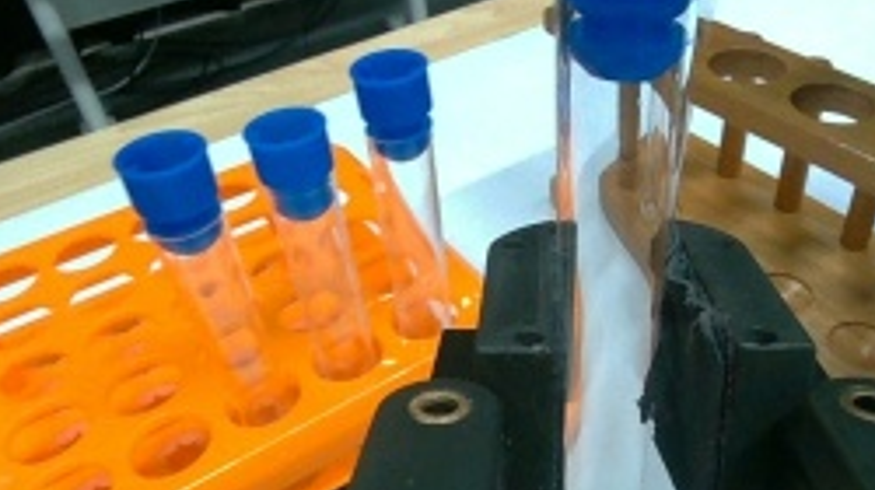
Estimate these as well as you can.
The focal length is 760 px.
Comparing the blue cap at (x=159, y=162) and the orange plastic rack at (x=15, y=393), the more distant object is the orange plastic rack.
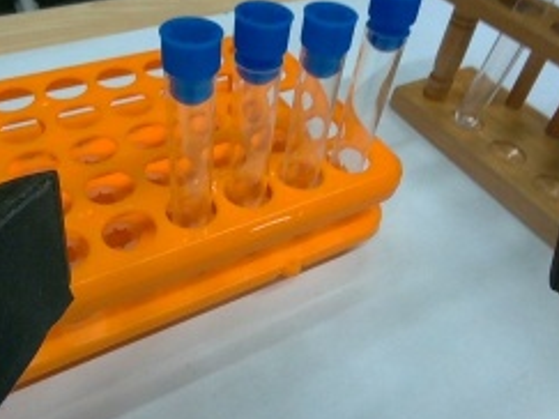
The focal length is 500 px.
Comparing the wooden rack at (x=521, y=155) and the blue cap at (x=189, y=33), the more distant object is the wooden rack.
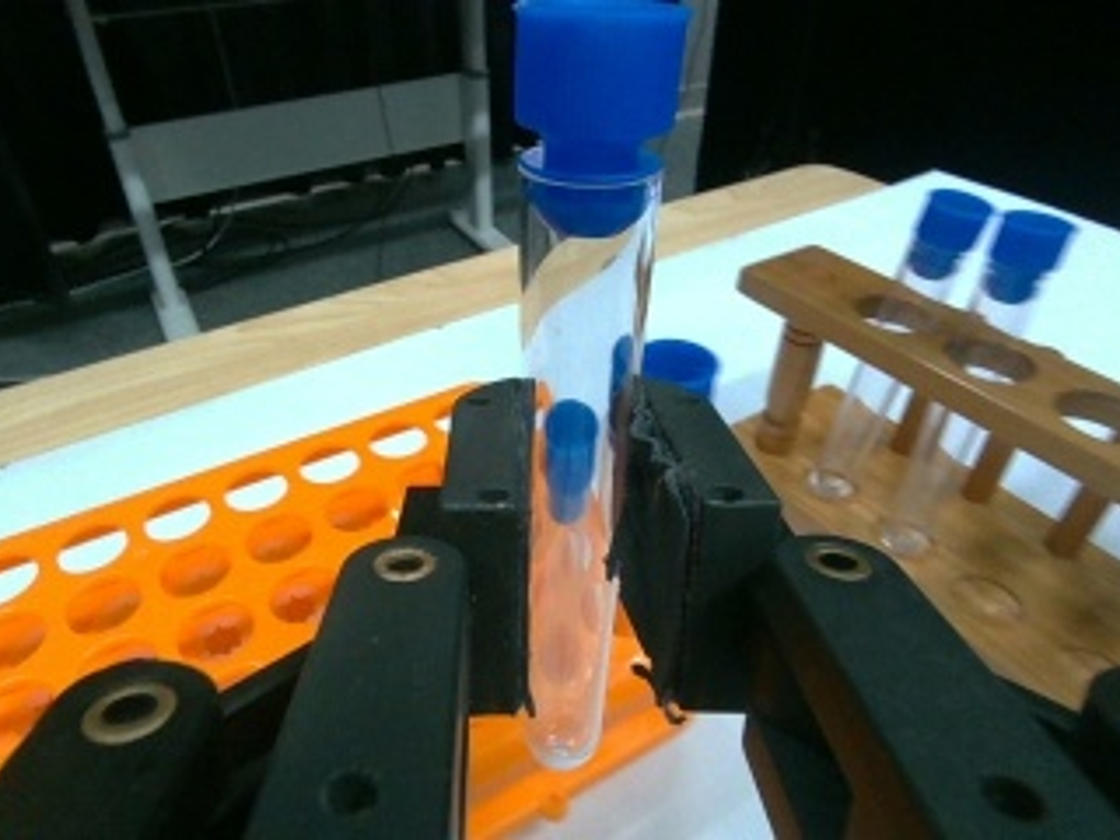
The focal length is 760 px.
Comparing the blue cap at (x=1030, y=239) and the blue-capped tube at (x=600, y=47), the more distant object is the blue cap.
